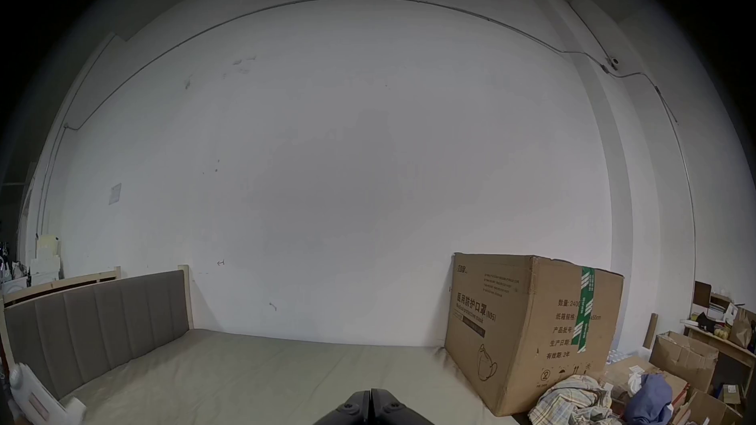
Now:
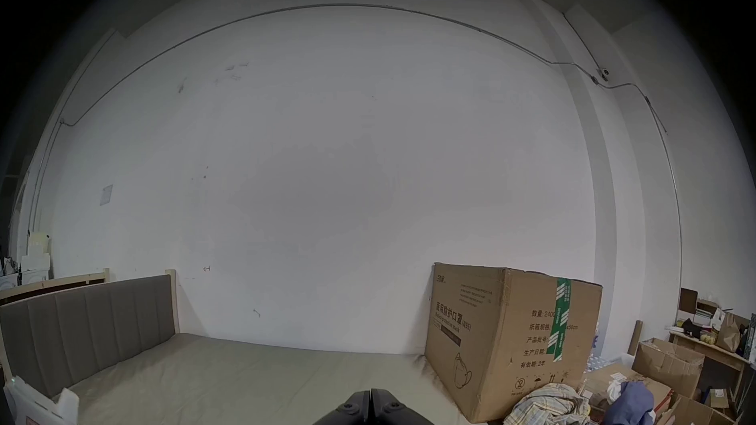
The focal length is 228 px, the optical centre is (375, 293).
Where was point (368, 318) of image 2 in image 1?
[387, 310]
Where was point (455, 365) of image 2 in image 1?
[478, 357]
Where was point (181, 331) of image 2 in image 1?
[196, 326]
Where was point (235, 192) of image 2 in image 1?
[248, 185]
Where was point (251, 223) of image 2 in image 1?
[265, 215]
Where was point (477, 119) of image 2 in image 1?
[491, 108]
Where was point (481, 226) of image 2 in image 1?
[499, 215]
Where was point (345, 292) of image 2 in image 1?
[364, 283]
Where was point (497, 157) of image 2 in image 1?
[513, 146]
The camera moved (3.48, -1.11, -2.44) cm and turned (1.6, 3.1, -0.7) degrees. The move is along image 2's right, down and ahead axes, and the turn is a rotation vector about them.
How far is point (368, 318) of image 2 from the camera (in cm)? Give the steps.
Same point in image 1: (387, 310)
Lens distortion: small
With the camera's turn undone = (387, 310) rotated by (-1.6, -3.1, 0.7) degrees = (374, 316)
Parallax in x = 374 − 368 = 6 px, too small to triangulate
Depth ≈ 117.5 cm
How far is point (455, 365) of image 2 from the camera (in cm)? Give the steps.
Same point in image 1: (478, 357)
Lens distortion: too large to triangulate
Depth ≈ 81.6 cm
